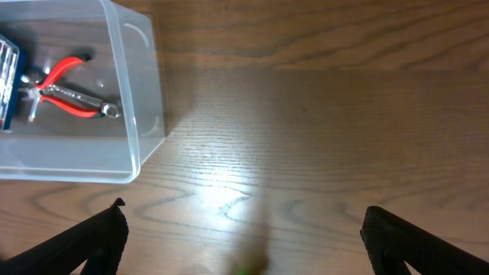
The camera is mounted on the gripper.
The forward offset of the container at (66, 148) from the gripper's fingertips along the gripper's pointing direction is 24.2 cm.
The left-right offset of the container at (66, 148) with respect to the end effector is 25.5 cm to the left.
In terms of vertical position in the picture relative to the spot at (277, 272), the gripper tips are further up.
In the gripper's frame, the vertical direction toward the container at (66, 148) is down.
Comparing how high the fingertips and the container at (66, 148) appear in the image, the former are lower.
